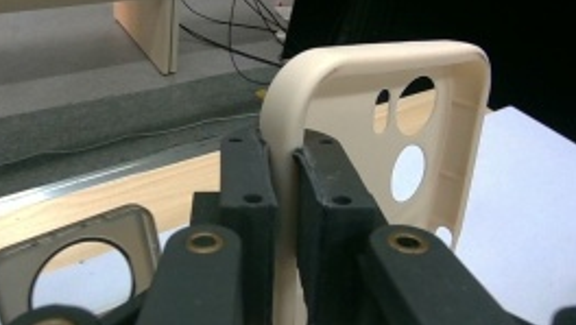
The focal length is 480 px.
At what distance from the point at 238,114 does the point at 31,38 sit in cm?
98.8

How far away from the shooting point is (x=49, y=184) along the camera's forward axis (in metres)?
1.309

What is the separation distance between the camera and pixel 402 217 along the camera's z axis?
0.208m

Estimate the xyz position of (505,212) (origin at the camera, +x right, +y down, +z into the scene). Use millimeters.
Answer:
(221, 50, 515)

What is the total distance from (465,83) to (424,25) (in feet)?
4.306

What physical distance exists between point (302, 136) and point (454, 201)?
129 millimetres

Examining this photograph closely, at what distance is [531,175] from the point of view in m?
0.570

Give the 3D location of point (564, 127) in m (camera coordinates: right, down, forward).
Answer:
(0.643, -0.085, 1.177)

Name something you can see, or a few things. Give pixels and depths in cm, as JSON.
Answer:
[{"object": "beige phone case", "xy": [385, 158], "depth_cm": 18.5}]

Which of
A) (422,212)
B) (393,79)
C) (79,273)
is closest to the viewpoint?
(393,79)

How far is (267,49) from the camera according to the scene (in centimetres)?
211.5

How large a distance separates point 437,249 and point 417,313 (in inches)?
0.60

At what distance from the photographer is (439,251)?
73 mm

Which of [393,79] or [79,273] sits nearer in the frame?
[393,79]

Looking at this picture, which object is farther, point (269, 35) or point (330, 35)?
point (269, 35)

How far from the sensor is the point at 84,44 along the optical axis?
1906 millimetres

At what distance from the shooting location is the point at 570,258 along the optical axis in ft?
1.577

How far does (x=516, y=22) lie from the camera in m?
1.196
